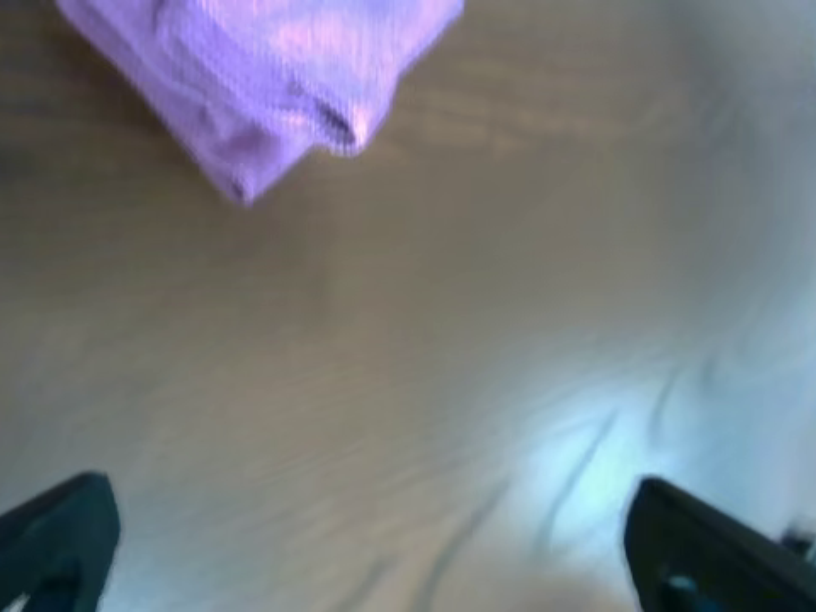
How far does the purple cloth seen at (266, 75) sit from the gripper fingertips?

147mm.

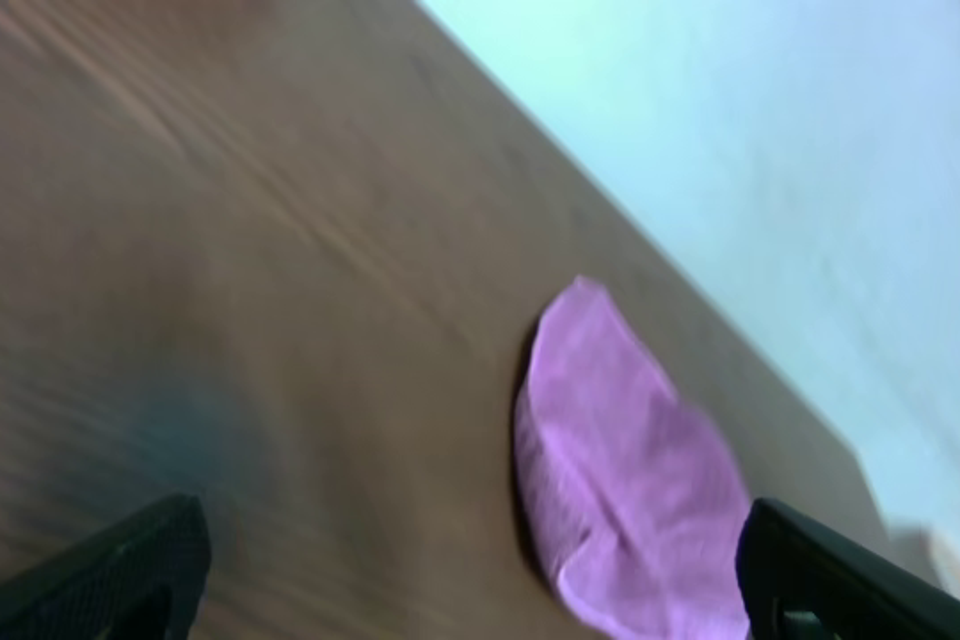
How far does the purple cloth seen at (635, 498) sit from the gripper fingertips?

329mm.

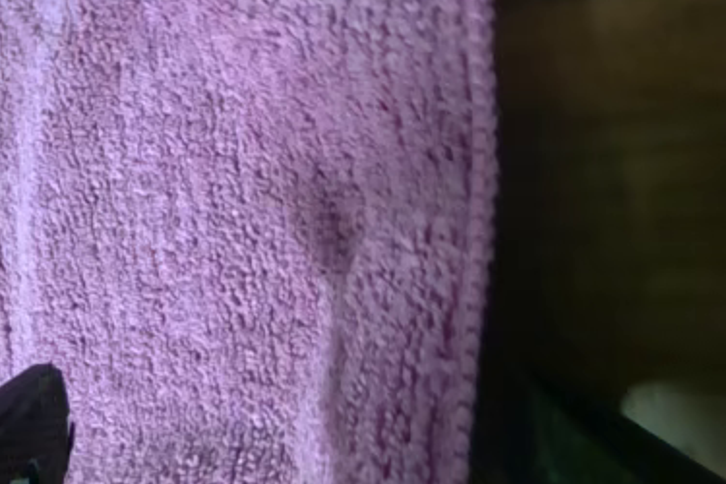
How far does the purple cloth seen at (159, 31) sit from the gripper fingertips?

87mm.

